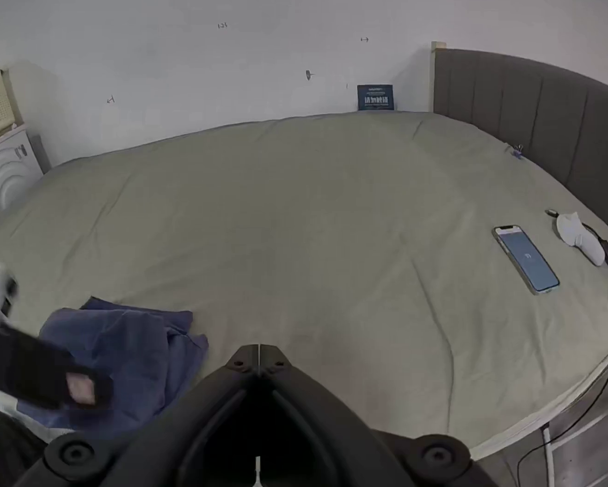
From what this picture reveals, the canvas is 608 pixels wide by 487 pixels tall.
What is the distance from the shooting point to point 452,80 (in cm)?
82.1

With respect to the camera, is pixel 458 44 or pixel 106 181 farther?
pixel 458 44

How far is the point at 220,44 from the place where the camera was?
86.9cm

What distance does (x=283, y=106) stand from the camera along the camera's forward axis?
42.66 inches

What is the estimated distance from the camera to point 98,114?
0.949 meters

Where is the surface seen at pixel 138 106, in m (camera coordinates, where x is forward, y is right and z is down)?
(0.976, -0.774, -0.664)

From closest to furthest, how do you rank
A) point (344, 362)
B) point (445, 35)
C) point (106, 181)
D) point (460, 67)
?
1. point (344, 362)
2. point (106, 181)
3. point (460, 67)
4. point (445, 35)

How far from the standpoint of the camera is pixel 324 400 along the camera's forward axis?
0.071 m

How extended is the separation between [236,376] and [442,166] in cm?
63.6

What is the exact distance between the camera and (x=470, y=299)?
293 mm

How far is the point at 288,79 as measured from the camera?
101.0 cm

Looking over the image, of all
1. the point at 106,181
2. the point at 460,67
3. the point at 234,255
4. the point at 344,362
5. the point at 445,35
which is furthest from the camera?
the point at 445,35

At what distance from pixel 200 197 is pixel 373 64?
3.322 ft

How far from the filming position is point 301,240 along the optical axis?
394mm

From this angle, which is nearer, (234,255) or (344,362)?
(344,362)

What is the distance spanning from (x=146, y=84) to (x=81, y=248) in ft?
3.145

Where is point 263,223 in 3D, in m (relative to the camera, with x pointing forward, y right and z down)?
(0.429, -0.067, -0.032)

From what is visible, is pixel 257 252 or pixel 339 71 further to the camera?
pixel 339 71

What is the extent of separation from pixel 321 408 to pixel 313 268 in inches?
11.12

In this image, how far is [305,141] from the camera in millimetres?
744

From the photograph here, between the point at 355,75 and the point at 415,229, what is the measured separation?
95.4 cm

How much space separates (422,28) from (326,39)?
47.8 cm

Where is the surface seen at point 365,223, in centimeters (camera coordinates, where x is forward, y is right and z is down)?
(41.8, 9.9, -3.1)
